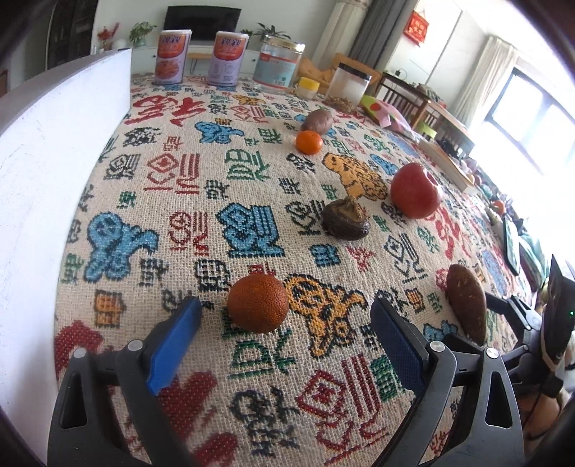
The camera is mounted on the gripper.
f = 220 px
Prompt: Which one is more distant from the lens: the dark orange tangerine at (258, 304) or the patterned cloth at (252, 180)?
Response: patterned cloth

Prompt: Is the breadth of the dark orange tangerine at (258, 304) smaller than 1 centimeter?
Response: no

